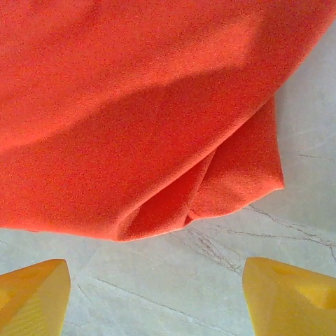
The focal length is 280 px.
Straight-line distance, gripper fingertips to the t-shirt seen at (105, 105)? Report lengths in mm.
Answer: 67 millimetres
